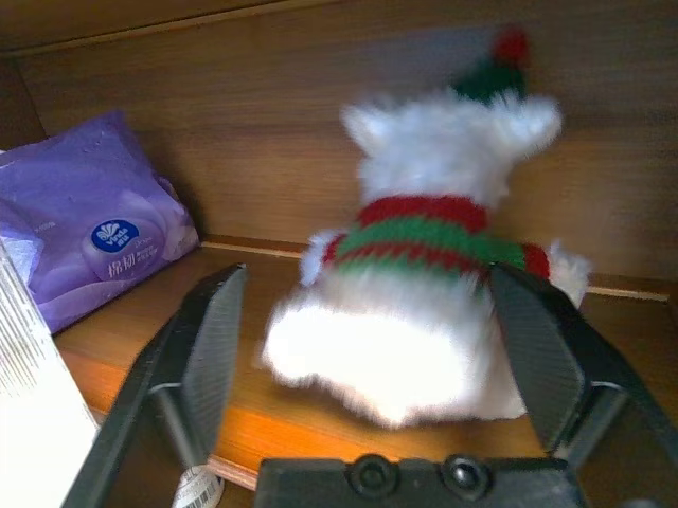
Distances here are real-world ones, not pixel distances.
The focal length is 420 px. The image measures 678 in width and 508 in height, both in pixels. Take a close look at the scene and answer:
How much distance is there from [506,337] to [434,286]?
0.078 ft

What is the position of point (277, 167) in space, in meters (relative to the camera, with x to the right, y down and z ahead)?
(-0.037, -0.057, 0.276)

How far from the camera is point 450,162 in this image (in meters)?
0.141

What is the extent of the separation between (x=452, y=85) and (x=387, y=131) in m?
0.034

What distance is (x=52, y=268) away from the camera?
0.230m

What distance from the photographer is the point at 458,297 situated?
0.388 feet

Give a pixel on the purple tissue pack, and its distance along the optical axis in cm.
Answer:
[90,234], 24.9 cm

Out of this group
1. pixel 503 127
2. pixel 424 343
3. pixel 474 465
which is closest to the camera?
pixel 474 465

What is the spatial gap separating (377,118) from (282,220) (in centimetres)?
14.5

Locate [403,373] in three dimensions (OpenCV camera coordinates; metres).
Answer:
(0.019, 0.033, 0.115)

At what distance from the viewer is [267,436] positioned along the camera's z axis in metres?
0.137

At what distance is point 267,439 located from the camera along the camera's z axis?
0.445 ft

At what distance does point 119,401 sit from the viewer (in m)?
0.069

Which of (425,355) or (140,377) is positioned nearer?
(140,377)

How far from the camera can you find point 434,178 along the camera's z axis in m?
0.141

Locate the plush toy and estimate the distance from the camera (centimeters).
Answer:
(424,275), 12.1 centimeters

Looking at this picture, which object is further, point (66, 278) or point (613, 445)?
point (66, 278)

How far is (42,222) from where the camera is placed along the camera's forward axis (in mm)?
233

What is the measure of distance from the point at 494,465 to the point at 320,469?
0.088 ft
